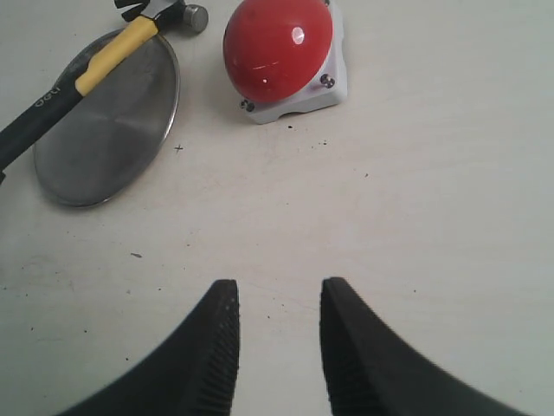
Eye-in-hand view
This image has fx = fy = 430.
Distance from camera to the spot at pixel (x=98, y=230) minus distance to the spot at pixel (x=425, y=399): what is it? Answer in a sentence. The spot at pixel (x=98, y=230) is farther by 36.7 cm.
